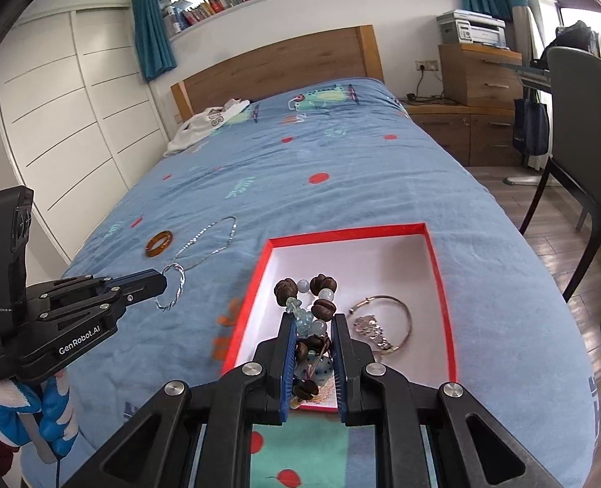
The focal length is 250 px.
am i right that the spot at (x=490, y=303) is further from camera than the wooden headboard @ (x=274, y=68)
Nope
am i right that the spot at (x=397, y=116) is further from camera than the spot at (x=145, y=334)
Yep
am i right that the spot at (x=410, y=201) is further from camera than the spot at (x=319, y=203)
Nope
